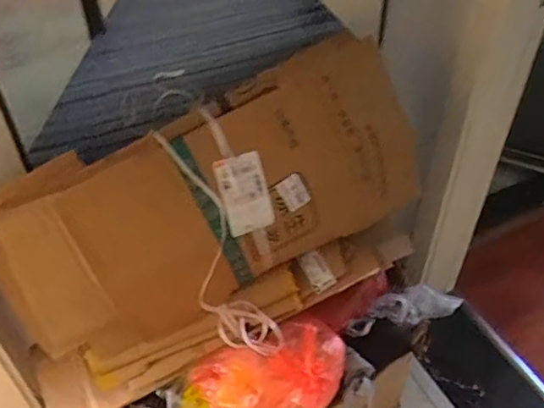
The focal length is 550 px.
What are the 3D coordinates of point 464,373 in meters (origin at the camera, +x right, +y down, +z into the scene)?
(0.510, 0.451, 1.458)

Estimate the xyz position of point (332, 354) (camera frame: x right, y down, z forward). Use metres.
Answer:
(0.111, 0.276, 1.009)

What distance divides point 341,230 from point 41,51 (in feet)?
2.07

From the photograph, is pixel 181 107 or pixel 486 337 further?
pixel 486 337

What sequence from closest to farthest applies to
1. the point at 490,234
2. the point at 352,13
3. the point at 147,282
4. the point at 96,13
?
the point at 96,13, the point at 147,282, the point at 352,13, the point at 490,234

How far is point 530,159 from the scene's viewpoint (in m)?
1.99

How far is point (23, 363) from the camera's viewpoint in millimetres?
1127

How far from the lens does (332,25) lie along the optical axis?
1.00m

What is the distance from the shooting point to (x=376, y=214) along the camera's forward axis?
43.44 inches

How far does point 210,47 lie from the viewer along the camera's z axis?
0.94 m

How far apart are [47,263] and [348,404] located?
607 millimetres

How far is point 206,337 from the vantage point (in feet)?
3.32

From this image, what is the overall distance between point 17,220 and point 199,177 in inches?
11.00

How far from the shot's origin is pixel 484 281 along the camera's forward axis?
206.3 cm

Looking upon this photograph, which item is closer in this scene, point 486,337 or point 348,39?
point 348,39

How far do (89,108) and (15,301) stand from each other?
0.34 meters

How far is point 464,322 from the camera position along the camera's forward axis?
4.771 ft

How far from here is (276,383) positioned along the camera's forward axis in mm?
953

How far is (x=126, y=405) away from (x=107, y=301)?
0.28 meters

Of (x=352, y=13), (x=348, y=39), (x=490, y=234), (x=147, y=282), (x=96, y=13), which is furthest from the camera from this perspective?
(x=490, y=234)

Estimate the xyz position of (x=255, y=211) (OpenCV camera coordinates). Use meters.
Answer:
(-0.029, 0.012, 0.925)

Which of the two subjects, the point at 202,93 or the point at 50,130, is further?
the point at 202,93

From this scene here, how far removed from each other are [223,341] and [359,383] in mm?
281
